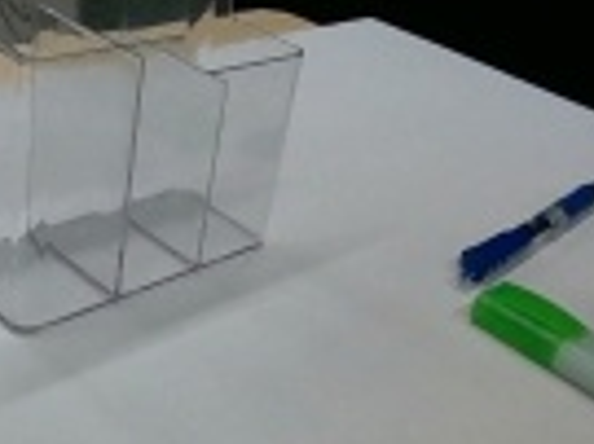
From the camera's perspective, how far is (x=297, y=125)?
538 millimetres

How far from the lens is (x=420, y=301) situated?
1.297ft

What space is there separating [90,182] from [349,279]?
13.0cm

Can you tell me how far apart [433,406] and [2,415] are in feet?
0.482

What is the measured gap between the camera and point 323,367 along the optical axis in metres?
0.342

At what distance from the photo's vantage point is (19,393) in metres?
0.298

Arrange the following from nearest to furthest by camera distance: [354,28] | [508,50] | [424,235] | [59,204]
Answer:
[59,204]
[424,235]
[354,28]
[508,50]

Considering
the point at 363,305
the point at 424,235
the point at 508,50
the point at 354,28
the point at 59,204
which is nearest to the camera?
the point at 59,204

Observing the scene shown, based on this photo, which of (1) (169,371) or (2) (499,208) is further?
(2) (499,208)

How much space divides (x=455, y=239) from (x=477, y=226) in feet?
0.071

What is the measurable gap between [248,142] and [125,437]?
13.0 centimetres

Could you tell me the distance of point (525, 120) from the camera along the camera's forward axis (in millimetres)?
604

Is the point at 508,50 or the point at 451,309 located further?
the point at 508,50

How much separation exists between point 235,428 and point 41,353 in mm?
72

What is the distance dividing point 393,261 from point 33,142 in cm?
18.4

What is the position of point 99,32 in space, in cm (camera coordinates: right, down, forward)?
(-7.3, -6.9, 35.5)

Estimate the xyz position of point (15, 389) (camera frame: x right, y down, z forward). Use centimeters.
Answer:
(-9.1, 5.4, 30.0)

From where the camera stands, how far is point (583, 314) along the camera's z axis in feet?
1.344

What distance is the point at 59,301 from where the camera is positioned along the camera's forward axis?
1.082 ft

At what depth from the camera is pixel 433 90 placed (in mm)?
625

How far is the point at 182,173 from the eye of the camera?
349 mm

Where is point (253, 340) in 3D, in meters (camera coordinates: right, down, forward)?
(-0.017, 0.044, 0.349)

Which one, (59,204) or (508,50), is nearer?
(59,204)
